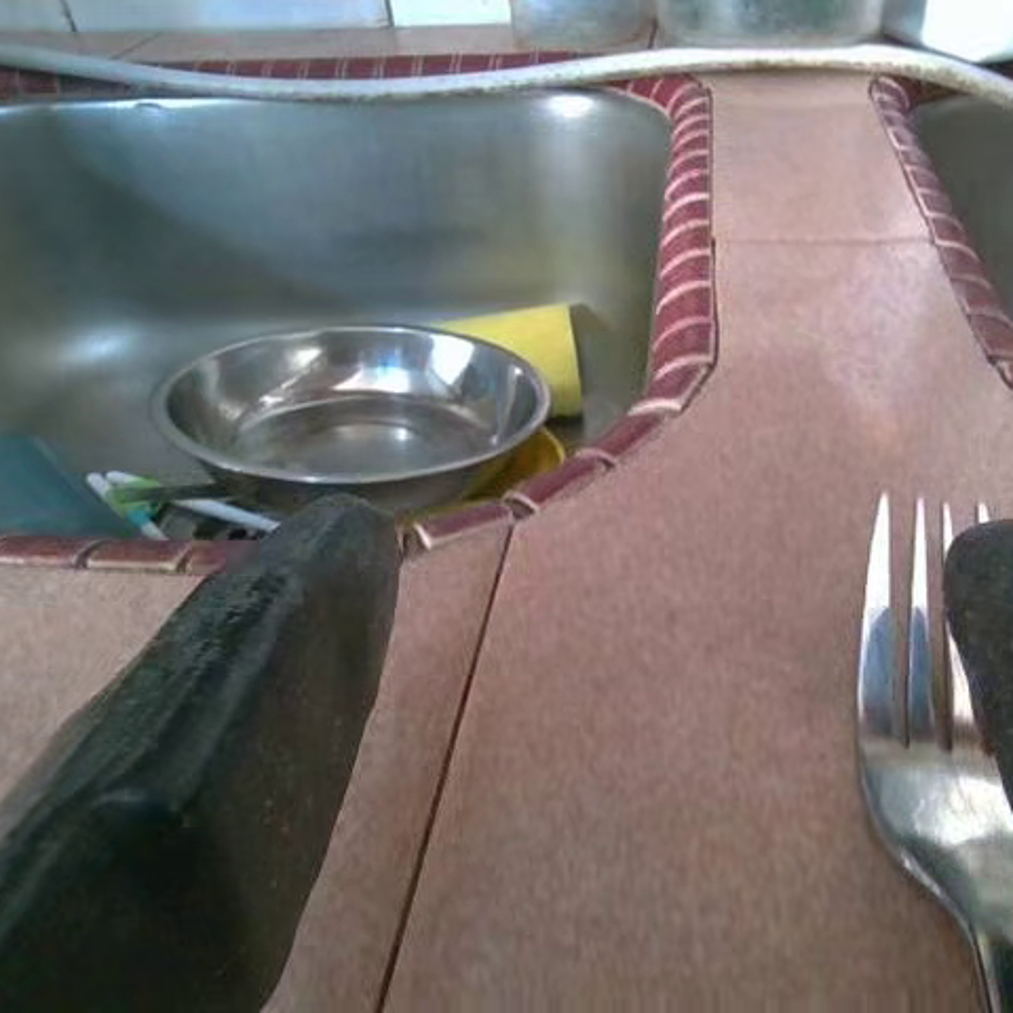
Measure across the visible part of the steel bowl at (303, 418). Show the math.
Physical size ~ 13.6 cm
Opposite edges: (155, 418), (545, 418)
Size in pixels = 545 - 155 = 390 px
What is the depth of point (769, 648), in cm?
13.4
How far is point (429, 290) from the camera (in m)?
0.473
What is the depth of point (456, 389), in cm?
35.7
